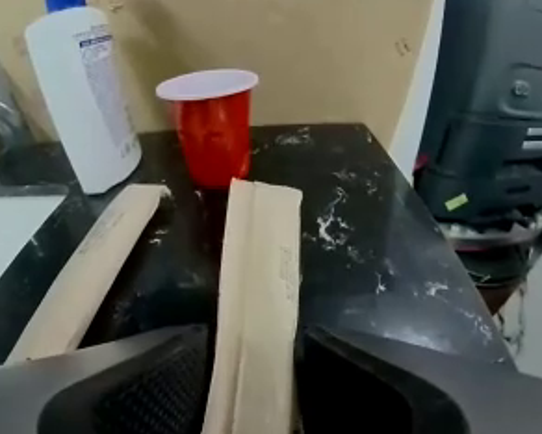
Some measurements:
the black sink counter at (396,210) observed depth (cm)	19
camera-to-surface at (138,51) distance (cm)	24
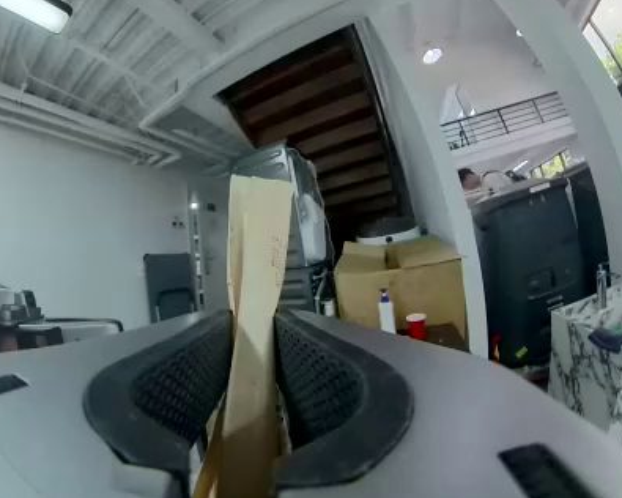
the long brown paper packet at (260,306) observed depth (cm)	11
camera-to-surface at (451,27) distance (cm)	322
